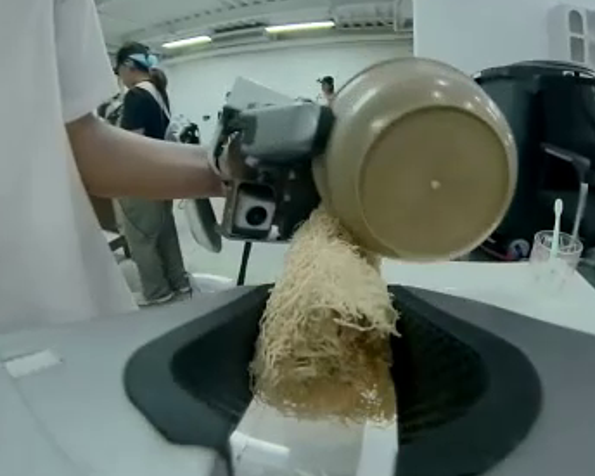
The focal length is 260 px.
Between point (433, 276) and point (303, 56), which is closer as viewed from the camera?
point (433, 276)

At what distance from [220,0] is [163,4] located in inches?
37.19

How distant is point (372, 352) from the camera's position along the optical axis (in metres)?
0.09

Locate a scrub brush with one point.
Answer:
(320, 322)

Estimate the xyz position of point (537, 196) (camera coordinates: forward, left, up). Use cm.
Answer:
(93.0, -110.9, 12.1)

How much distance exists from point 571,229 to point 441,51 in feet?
4.46

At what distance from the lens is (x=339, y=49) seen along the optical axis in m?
4.12

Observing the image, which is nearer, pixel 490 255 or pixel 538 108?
pixel 538 108

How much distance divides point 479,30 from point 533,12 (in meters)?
0.66

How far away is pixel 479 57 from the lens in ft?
5.39

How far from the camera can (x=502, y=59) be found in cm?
159.1

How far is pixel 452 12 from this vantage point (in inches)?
43.44

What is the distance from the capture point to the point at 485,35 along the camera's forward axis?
60.16 inches

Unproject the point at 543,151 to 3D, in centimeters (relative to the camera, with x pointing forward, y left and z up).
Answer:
(81.7, -108.5, 30.9)

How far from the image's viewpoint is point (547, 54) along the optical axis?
4.633 feet

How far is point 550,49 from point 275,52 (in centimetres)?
476.3

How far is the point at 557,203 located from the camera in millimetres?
390

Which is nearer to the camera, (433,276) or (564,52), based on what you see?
(433,276)
